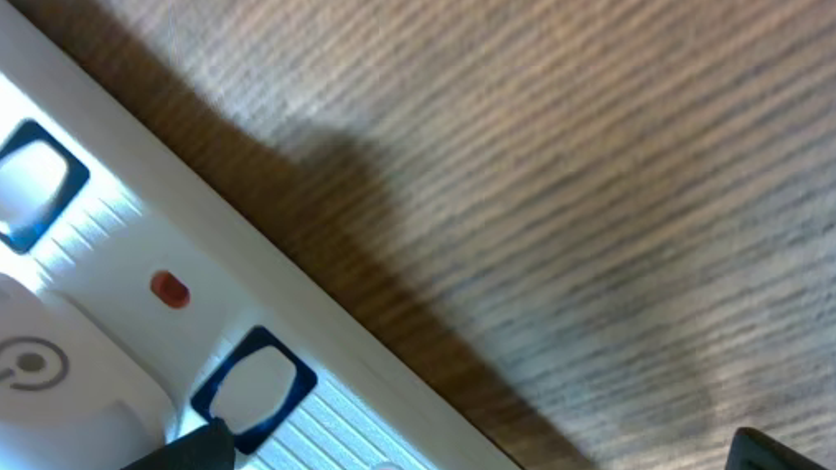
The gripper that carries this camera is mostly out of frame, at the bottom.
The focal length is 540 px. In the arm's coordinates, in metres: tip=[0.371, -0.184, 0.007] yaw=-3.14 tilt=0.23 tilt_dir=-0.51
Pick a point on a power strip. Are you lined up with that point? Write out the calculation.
Power strip: at (139, 246)
Where the gripper would land: (495, 398)
Gap right in the picture ≈ -0.063 m
Gap up in the picture ≈ 0.034 m
Picture right, in the arm's axes = (cos(yaw), sin(yaw)) = (cos(-3.14), sin(-3.14)) = (-1.000, -0.002)
Picture up, in the arm's axes = (-sin(yaw), cos(yaw)) = (0.002, -1.000)
Move = gap right × picture right + gap up × picture up = -0.063 × (-1.000, -0.002) + 0.034 × (0.002, -1.000) = (0.063, -0.034) m
Goal = tip + move = (0.371, -0.184) + (0.063, -0.034) = (0.434, -0.218) m
Distance to move = √(0.063² + (-0.034)²) = 0.072 m
Lined up (within 0.02 m)? 0.072 ≥ 0.02, so no
